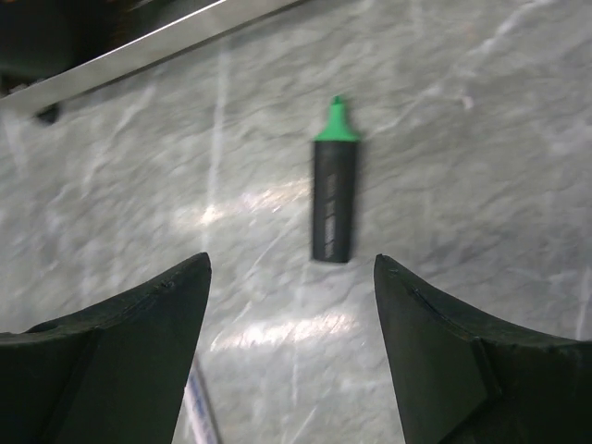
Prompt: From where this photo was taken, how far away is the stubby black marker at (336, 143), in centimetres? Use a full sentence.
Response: The camera sees the stubby black marker at (336, 143) at a depth of 20.8 centimetres.

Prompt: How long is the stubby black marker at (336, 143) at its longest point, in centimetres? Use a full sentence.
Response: The estimated length of the stubby black marker at (336, 143) is 9.6 centimetres.

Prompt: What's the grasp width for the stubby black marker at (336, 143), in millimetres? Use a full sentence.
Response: The width across the stubby black marker at (336, 143) works out to 24 millimetres.

